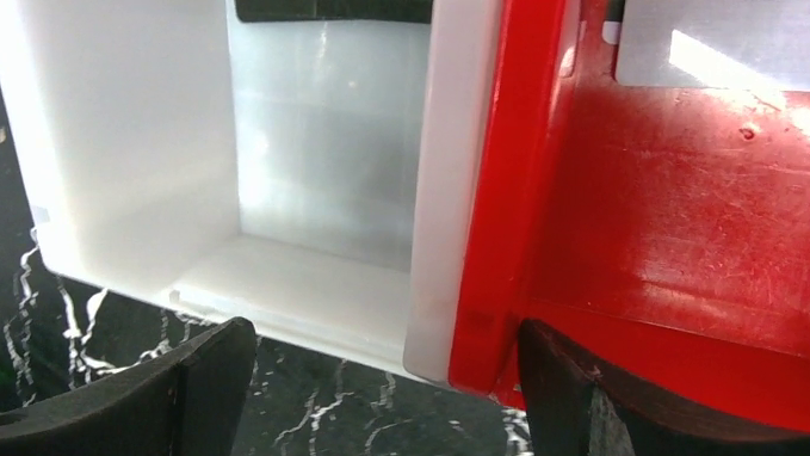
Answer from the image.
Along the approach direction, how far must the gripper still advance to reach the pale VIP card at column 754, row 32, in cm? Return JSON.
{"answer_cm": 4.6}

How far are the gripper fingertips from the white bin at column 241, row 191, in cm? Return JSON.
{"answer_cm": 9.8}

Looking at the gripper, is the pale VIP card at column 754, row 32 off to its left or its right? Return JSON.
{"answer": "right"}

